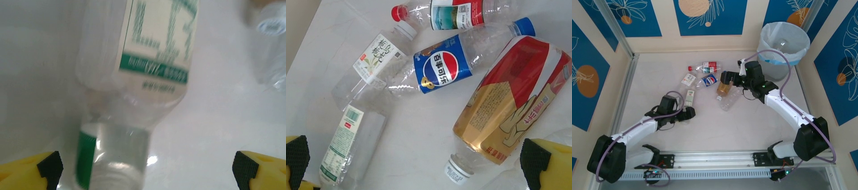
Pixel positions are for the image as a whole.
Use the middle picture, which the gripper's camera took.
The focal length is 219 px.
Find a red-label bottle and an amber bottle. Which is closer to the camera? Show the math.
Red-label bottle: at (463, 6), depth: about 33.3 cm
Amber bottle: at (513, 103), depth: about 22.2 cm
Compare the depths: 22.2 < 33.3
Closer: amber bottle
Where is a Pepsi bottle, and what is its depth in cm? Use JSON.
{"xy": [446, 67], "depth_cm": 30.5}
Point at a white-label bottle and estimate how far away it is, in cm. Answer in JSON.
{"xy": [377, 59], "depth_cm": 38.1}
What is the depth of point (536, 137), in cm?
25.5
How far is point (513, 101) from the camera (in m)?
0.222
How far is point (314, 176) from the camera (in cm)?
41.9
